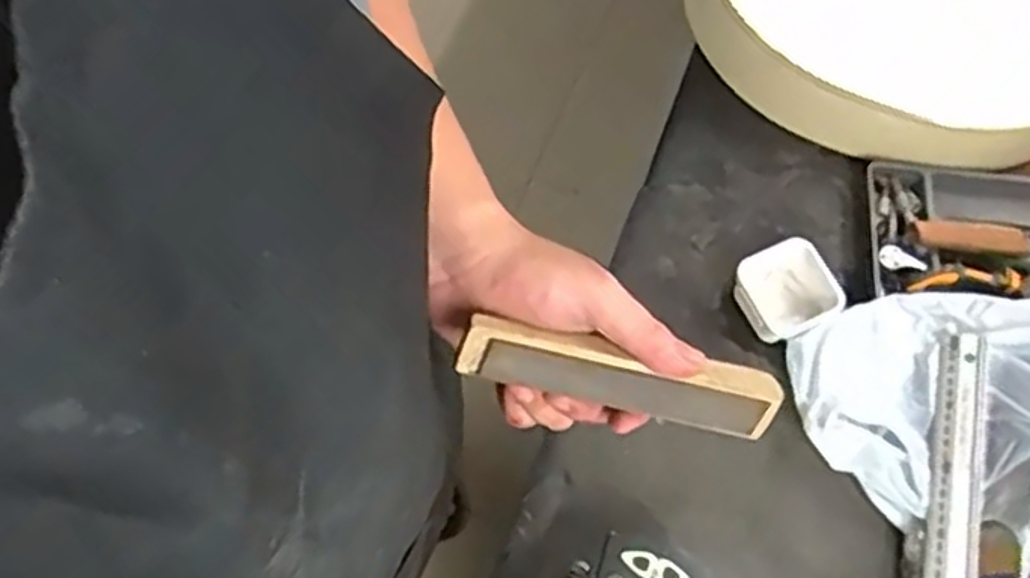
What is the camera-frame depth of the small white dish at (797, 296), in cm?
77.5
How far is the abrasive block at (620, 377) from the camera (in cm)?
49.9
